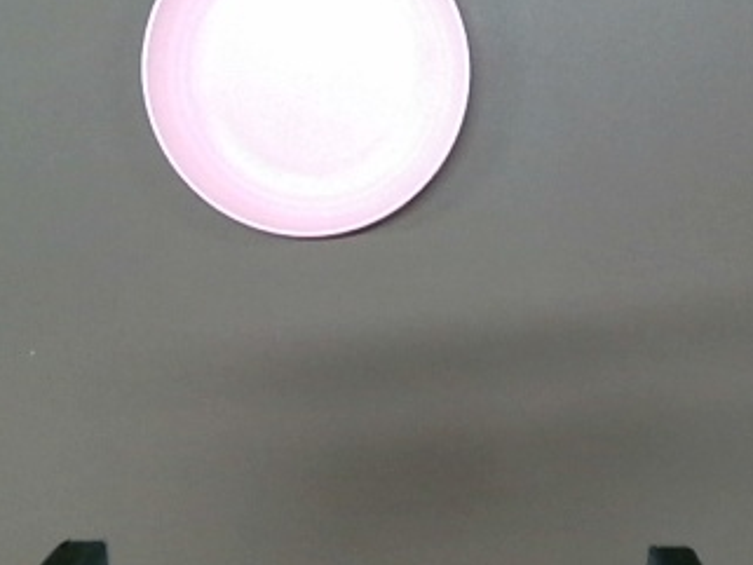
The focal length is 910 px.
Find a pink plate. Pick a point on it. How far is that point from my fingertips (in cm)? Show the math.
Where the fingertips would meet: pixel (381, 564), depth ≈ 16.4 cm
Pink plate: pixel (303, 64), depth ≈ 56.1 cm
Ahead = object depth - fingertip depth = 56.1 - 16.4 = 39.7 cm
Right of the fingertips ≈ -7.3 cm
Down from the fingertips ≈ -15.9 cm
Straight-line distance = √(ahead² + right² + down²) = √(39.7² + (-7.3)² + (-15.9)²) = 43.4 cm
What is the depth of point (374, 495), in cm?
59.7
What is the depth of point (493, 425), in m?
0.588
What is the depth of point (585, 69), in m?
0.561
